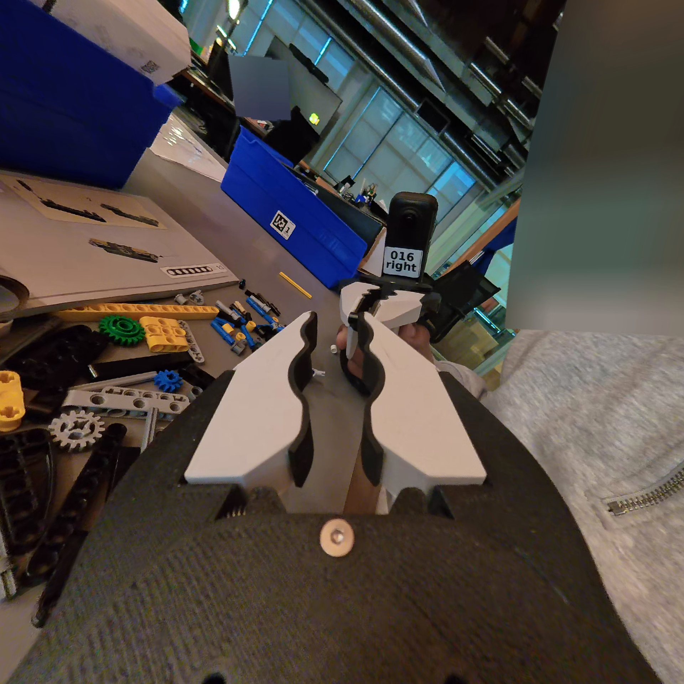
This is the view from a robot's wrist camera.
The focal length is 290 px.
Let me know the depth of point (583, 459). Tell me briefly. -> The estimated depth of point (583, 459) from the camera is 7.7 inches.
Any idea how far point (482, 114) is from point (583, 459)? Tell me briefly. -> Point (583, 459) lies at a distance from point (482, 114) of about 208.5 inches.
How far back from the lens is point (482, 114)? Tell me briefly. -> The distance between the lens and point (482, 114) is 156.9 inches.
